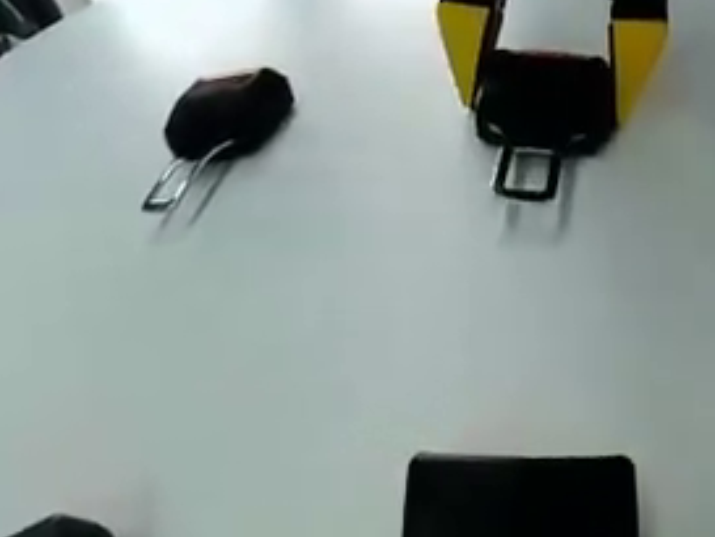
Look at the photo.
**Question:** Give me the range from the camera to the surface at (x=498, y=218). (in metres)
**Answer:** around 0.182 metres

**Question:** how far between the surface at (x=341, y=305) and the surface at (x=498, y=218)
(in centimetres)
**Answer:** around 5.9 centimetres

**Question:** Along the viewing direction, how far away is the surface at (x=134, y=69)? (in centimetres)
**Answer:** around 35.4 centimetres

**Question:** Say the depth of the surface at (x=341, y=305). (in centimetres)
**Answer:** around 17.5 centimetres

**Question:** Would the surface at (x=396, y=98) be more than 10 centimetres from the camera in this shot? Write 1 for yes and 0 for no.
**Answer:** 1

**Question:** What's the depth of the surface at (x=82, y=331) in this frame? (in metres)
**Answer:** around 0.204 metres

